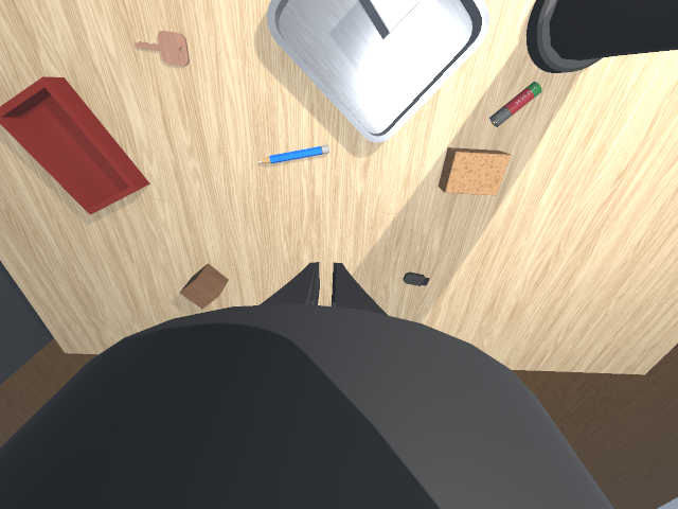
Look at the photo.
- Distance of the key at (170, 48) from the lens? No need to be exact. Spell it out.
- twenty-seven centimetres
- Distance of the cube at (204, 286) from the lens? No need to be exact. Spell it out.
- thirty-eight centimetres
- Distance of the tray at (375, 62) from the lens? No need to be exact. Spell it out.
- twenty-eight centimetres
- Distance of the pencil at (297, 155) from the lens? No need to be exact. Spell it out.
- thirty-two centimetres
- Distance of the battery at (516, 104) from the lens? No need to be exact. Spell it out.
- twenty-nine centimetres
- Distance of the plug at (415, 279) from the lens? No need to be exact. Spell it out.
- forty-two centimetres
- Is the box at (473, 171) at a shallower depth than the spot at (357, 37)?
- no
